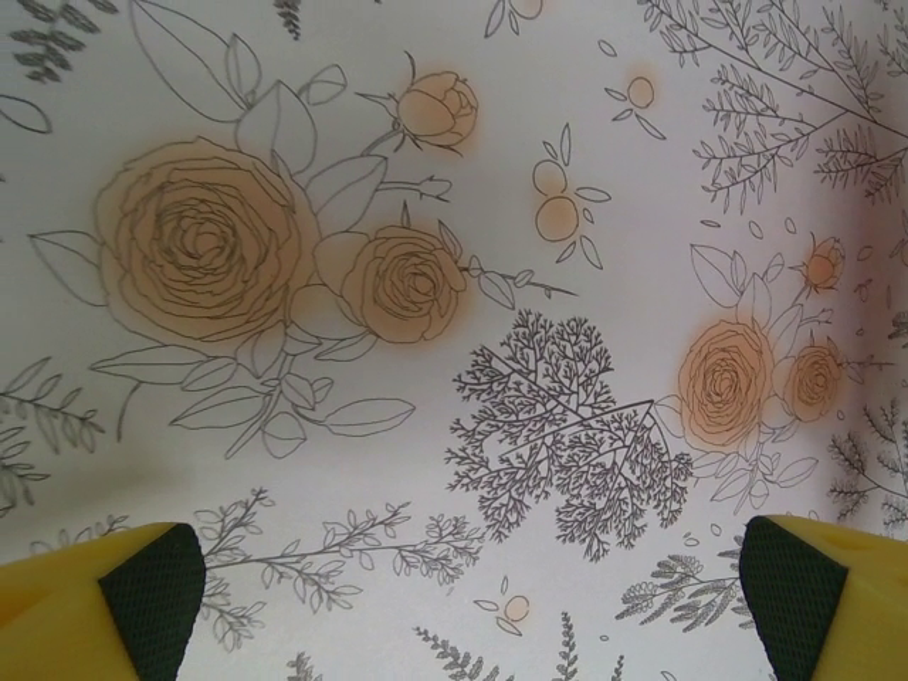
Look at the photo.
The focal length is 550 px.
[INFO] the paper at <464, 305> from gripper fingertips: 6 centimetres
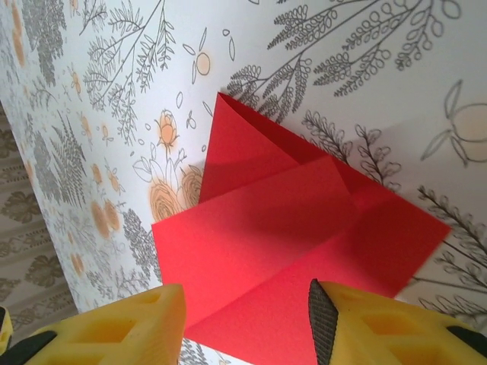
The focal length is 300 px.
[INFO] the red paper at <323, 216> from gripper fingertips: 3 centimetres
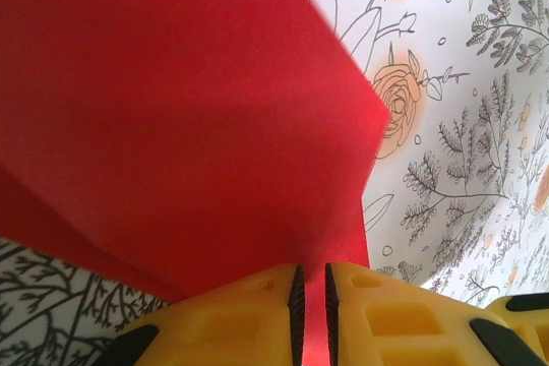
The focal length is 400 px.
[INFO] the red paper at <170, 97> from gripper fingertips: 6 centimetres
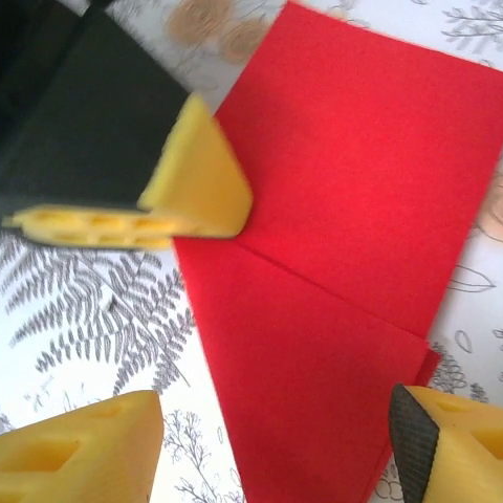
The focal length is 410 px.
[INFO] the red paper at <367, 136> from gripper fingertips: 11 centimetres
